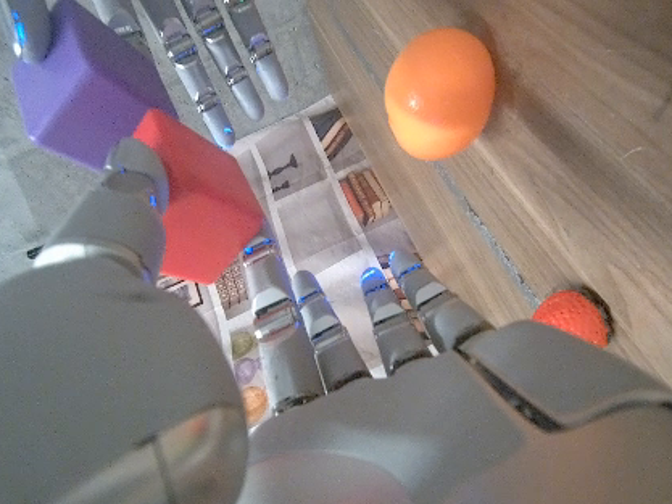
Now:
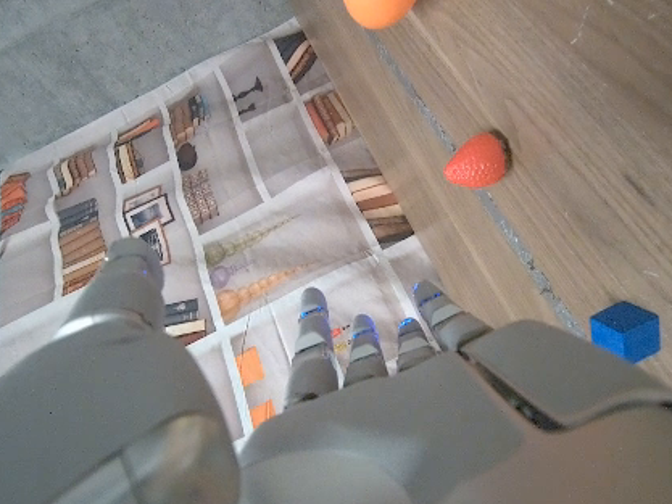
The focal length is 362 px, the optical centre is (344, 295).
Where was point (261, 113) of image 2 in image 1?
[295, 191]
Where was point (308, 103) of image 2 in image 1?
[343, 181]
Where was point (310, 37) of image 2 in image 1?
[345, 115]
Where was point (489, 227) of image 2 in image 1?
hidden
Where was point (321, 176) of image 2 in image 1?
[356, 260]
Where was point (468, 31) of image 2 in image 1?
[551, 172]
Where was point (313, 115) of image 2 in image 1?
[348, 193]
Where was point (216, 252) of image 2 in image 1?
[243, 340]
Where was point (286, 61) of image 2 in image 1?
[321, 139]
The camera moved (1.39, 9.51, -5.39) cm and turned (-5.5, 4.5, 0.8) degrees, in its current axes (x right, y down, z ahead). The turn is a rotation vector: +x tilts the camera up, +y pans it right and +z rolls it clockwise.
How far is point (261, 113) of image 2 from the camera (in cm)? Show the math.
Same point in image 1: (295, 191)
Lens distortion: small, but non-square pixels can throw off triangulation
Depth ≈ 83.3 cm
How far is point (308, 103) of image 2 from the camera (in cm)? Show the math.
Same point in image 1: (343, 181)
Lens distortion: small, but non-square pixels can throw off triangulation
Depth ≈ 81.1 cm
